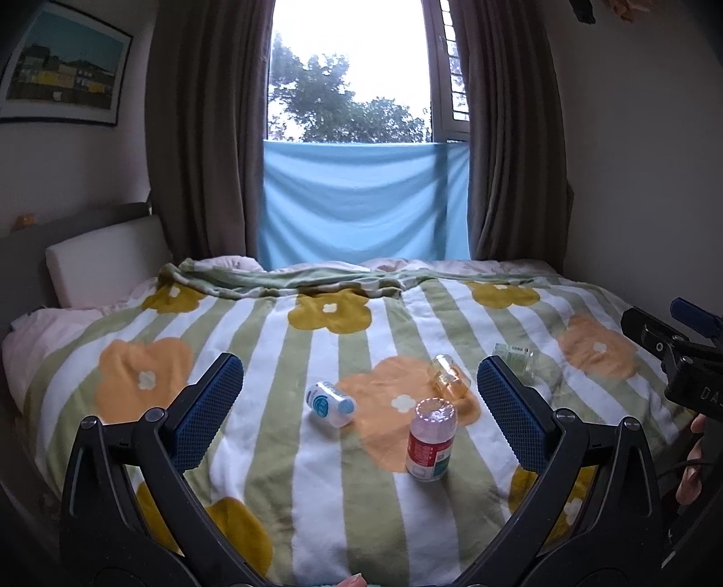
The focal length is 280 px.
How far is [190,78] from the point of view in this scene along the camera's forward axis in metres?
0.843

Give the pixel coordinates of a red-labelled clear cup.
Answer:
(429, 445)

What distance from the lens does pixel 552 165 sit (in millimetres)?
1116

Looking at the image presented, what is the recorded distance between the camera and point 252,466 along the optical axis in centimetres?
32.9

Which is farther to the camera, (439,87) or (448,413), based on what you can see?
(439,87)

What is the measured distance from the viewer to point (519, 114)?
1035 mm

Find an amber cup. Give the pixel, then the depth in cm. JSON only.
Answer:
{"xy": [449, 382], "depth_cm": 46.8}

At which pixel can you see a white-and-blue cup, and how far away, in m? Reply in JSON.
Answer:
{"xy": [330, 404], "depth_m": 0.420}

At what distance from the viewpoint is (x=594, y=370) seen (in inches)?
18.50

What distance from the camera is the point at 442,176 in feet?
4.353

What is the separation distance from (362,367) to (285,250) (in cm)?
92.9

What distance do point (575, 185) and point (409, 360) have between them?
1.261m

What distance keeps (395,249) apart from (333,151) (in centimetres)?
58.2

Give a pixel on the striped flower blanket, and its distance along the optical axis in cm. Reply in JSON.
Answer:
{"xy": [316, 451], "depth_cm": 37.2}

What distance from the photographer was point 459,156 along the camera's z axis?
128.6cm

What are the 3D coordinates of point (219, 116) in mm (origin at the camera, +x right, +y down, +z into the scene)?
(-607, -682, 923)

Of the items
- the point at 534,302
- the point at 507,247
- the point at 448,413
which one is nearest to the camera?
the point at 448,413

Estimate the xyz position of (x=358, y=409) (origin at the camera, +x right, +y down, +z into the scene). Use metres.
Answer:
(-0.008, 0.242, 0.472)

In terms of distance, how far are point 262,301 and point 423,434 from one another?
684mm

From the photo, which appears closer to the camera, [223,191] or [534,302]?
[534,302]

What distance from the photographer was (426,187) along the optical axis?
1.338m
